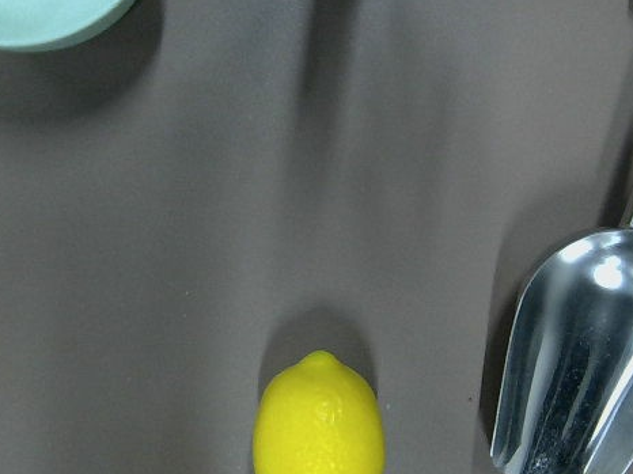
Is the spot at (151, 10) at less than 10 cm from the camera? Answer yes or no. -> No
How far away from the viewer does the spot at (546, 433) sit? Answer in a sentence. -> I'd estimate 33.5 cm.
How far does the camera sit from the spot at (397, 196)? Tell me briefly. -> Close to 34.8 cm.
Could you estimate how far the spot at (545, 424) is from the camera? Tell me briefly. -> About 33.4 cm from the camera.
